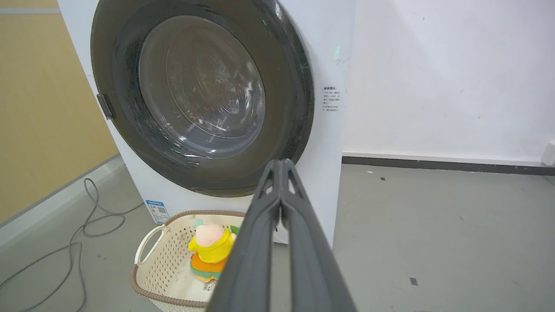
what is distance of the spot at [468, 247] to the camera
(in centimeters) roughly 61.7 centimeters
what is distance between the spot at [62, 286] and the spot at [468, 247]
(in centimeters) roughly 123.1 centimeters
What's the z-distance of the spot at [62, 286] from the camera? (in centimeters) roughly 59.8 centimeters
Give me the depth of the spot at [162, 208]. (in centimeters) roughly 69.5 centimeters
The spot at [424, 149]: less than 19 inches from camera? no
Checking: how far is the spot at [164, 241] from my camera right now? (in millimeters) roughly 571 millimeters
